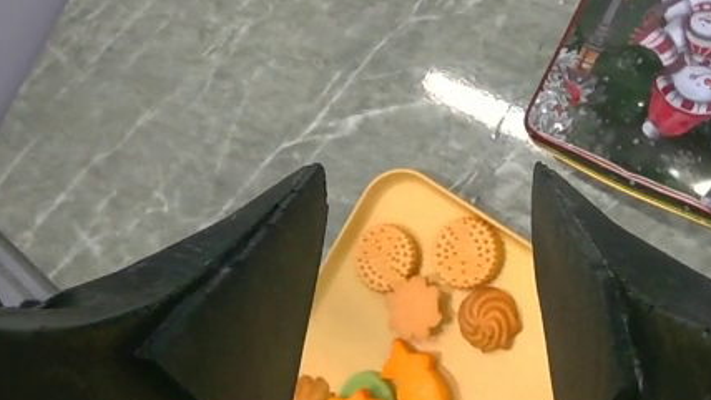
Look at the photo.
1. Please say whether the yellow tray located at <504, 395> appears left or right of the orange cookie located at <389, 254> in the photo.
right
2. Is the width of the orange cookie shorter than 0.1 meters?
yes
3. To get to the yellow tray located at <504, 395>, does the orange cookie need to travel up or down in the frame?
down
